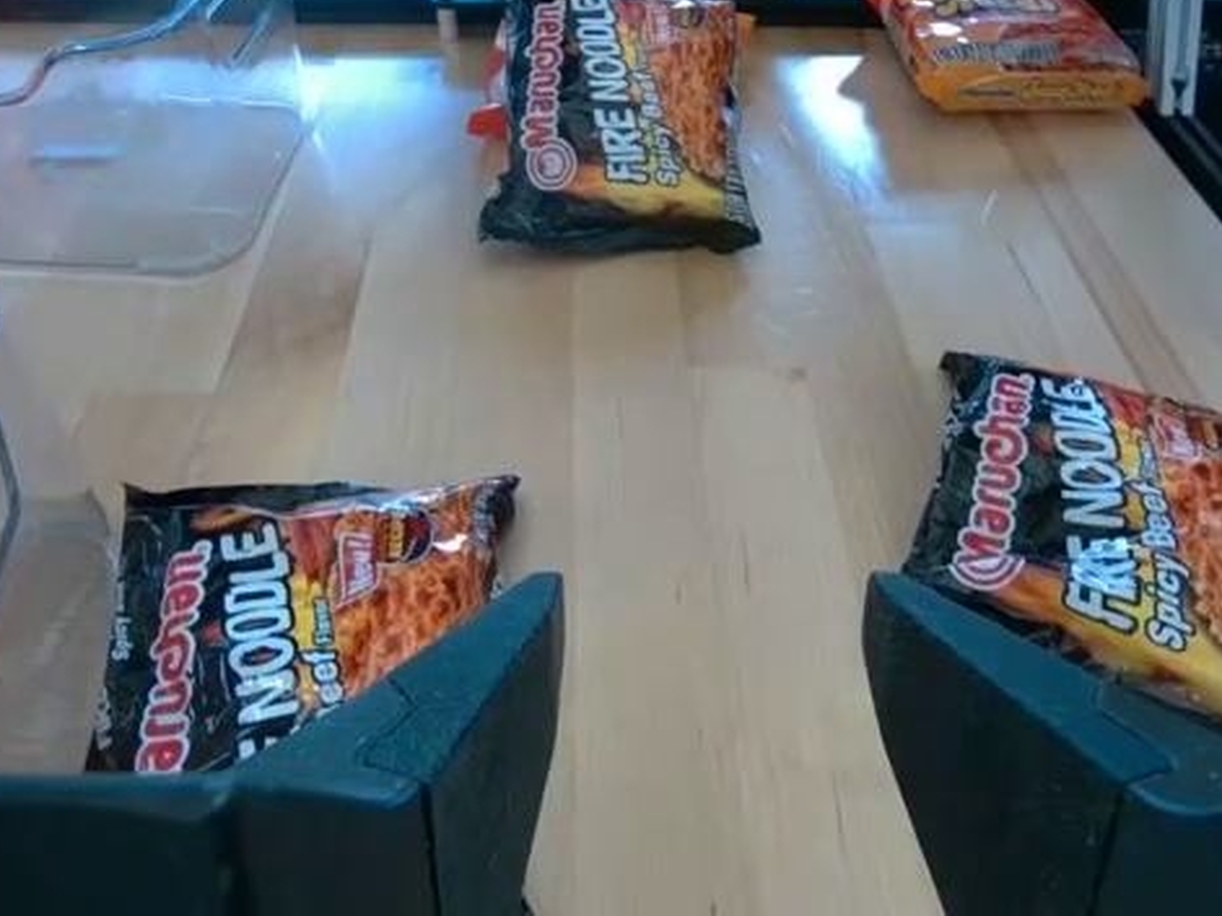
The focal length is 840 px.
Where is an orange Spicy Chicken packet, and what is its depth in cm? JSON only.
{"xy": [1007, 48], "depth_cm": 45.5}
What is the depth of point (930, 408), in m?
0.335
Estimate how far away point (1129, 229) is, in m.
0.413
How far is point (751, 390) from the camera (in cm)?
33.9
